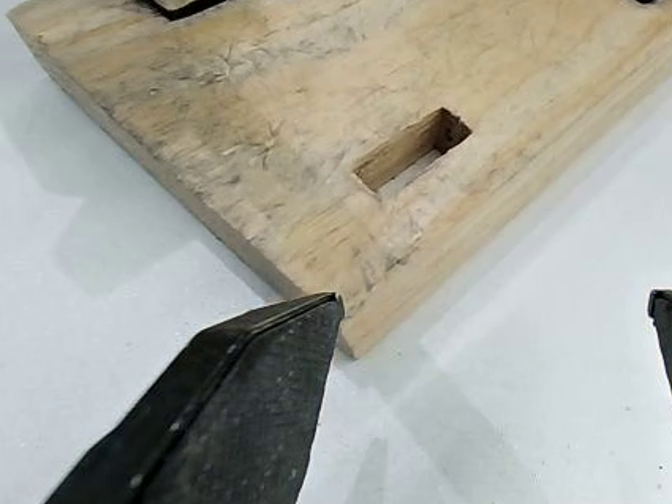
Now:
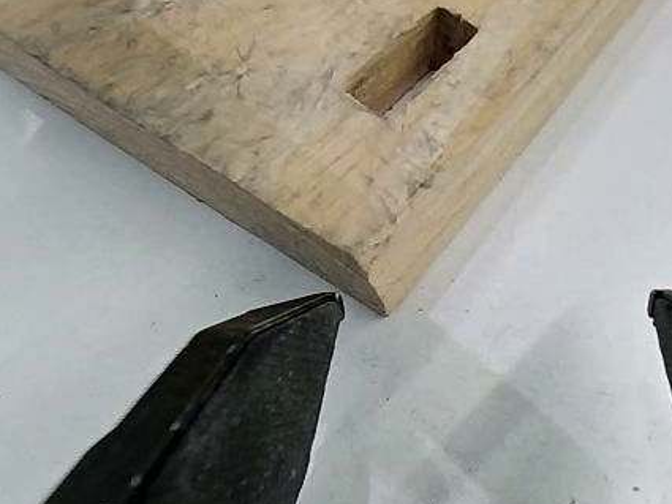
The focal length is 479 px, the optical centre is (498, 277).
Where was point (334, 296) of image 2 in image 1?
on the gripper
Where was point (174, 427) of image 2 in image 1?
on the gripper
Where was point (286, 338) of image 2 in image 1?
on the gripper
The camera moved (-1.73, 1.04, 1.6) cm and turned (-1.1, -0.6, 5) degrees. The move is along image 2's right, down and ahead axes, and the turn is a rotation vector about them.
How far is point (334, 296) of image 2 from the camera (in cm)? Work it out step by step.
Same point in image 1: it moves with the camera, so can't triangulate
Depth ~ 9.4 cm
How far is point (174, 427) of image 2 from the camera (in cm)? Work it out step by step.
Same point in image 1: it moves with the camera, so can't triangulate
Depth ~ 5.5 cm
